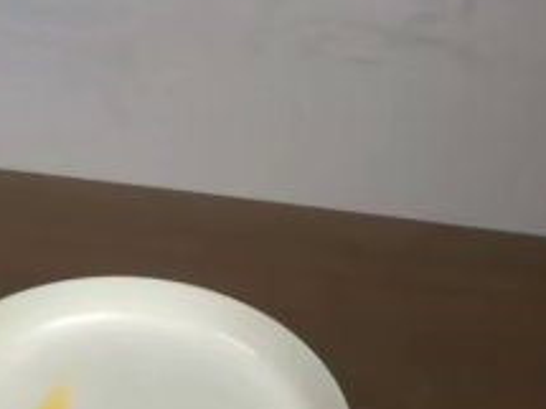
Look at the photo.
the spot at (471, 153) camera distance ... 627 mm
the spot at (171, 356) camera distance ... 390 mm
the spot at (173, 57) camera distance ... 590 mm
